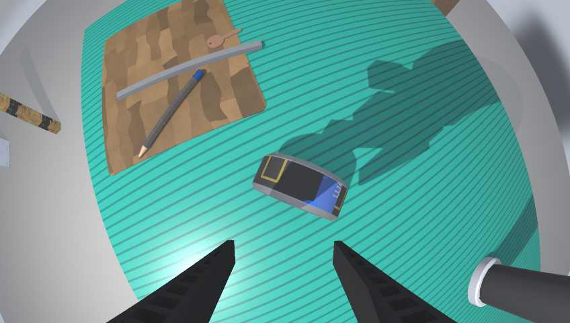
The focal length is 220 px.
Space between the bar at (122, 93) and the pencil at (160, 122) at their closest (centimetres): 0.9
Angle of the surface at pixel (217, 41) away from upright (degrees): 89
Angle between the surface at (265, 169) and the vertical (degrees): 35
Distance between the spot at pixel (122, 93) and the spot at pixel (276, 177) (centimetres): 26.1
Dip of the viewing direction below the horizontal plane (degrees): 79
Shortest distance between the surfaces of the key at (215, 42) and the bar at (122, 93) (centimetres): 1.4
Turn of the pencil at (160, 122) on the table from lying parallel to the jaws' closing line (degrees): 58
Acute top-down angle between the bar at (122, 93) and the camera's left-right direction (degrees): 18
